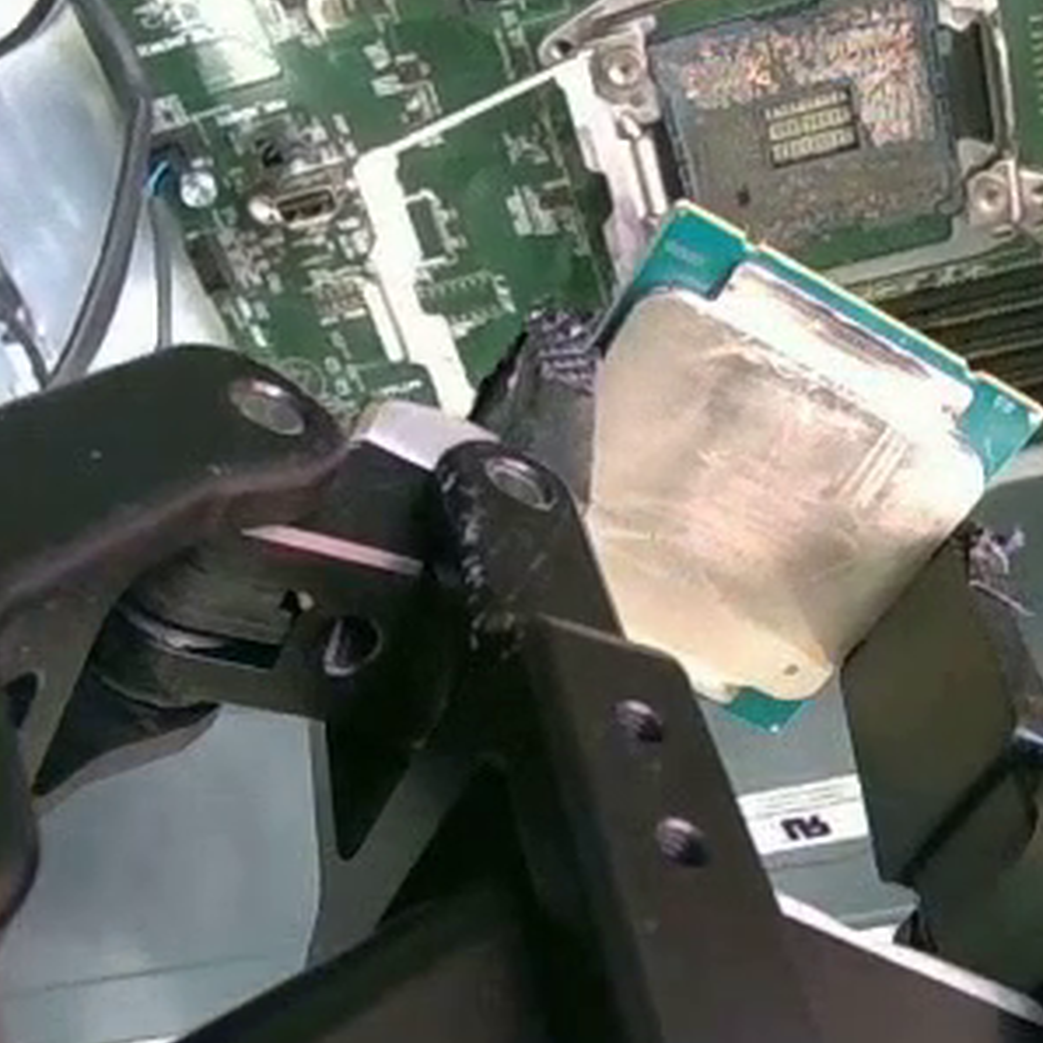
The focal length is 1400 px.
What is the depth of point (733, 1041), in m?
0.067
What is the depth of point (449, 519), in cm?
10.8
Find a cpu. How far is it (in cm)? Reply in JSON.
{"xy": [785, 498], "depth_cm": 14.7}
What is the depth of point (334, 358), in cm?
33.3
